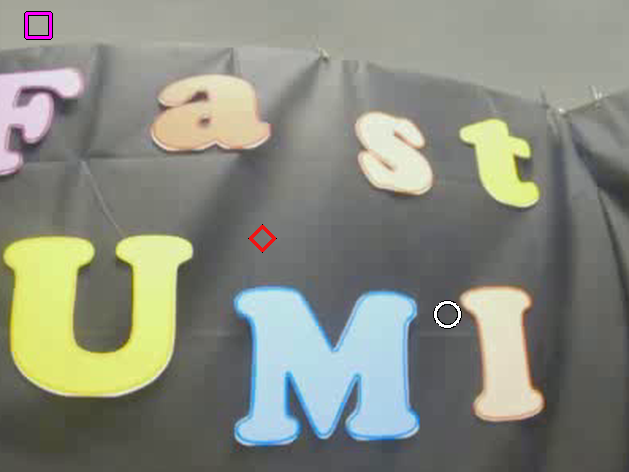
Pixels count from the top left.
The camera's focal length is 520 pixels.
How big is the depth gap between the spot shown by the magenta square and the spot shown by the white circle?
982 mm
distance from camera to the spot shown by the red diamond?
990 mm
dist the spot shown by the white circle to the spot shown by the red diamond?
426 mm
